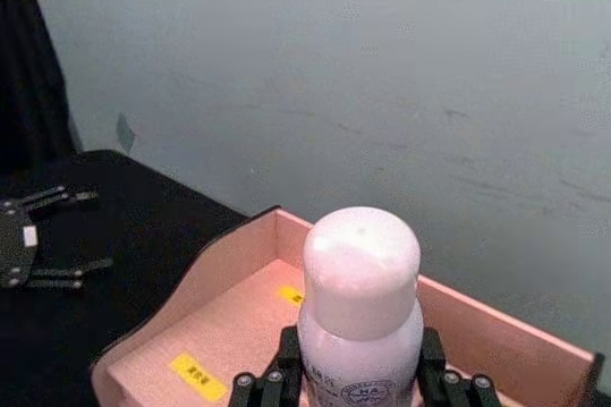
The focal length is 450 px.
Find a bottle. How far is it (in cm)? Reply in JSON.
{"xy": [361, 315], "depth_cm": 11.8}
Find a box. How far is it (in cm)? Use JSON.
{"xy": [162, 380], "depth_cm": 30.7}
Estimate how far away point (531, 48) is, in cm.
33.6
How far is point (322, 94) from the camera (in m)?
0.481
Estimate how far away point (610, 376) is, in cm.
40.0
